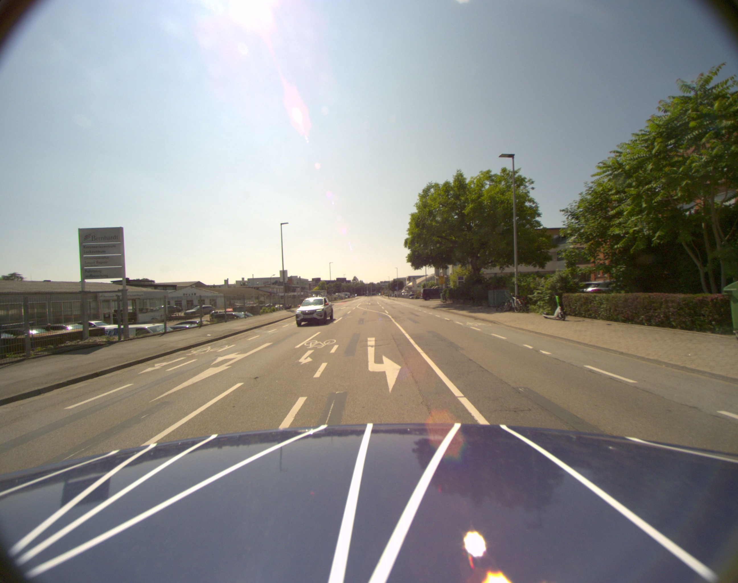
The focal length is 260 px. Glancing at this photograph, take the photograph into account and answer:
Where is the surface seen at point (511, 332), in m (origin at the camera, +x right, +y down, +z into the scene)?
(5.68, 1.51, 10.42)

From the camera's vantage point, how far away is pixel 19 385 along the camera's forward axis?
17.7 ft

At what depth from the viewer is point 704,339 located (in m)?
6.80

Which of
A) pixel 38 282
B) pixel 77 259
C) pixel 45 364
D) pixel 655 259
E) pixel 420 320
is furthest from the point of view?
pixel 38 282

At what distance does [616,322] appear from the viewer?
30.4ft

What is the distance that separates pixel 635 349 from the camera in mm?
6679

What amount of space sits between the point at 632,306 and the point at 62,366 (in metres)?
16.9

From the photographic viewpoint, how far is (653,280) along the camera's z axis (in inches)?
381

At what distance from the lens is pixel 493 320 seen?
42.9ft

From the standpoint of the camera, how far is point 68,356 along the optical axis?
7.80 metres

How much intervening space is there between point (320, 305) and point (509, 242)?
1595 cm

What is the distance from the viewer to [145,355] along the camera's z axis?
26.1 feet

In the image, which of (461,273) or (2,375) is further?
(461,273)

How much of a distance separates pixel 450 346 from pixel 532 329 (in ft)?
16.3

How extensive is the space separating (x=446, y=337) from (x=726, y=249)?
829 centimetres

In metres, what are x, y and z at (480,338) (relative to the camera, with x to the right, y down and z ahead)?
(3.88, 1.56, 9.14)

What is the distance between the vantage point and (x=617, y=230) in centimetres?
966

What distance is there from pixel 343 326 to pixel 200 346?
20.4ft

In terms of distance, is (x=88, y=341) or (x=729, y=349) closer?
(x=729, y=349)

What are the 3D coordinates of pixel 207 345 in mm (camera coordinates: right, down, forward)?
(-6186, 1945, 9847)

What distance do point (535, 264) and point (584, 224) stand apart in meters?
9.97

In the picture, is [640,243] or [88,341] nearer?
[640,243]

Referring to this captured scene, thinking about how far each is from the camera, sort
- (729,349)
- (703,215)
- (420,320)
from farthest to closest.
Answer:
(420,320), (703,215), (729,349)
